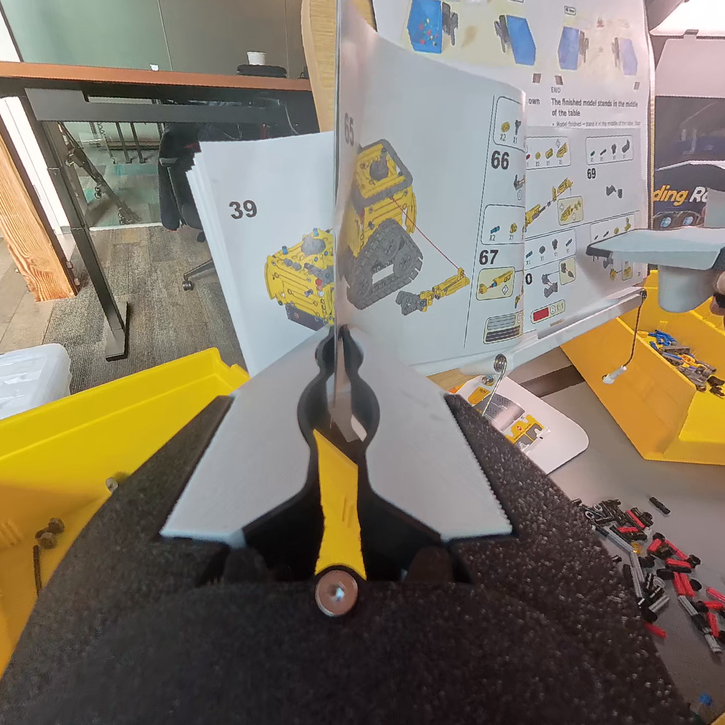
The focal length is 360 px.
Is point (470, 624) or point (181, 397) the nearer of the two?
point (470, 624)

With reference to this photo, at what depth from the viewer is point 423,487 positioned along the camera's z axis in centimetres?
7.3

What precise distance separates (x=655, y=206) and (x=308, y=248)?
0.574 meters

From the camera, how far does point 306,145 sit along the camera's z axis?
5.67 inches

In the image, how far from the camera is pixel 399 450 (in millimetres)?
81

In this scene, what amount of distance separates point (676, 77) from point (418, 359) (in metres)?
0.619

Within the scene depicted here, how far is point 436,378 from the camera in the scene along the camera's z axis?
0.194 m

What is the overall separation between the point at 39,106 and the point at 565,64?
4.735 feet

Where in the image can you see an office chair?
[180,182]

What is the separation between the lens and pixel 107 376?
1464 mm

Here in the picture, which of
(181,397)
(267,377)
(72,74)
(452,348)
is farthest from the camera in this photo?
(72,74)

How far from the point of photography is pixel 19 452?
243 millimetres

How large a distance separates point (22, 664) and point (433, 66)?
0.696 feet

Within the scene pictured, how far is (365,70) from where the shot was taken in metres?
0.139

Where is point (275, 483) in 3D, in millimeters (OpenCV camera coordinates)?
(-18, 25, 72)

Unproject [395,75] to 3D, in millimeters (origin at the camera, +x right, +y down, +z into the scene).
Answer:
(13, -116, 147)

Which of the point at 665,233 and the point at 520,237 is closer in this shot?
the point at 520,237

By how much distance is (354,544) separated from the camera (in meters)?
0.249

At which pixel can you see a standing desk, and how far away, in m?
(127, 76), 1.036 m
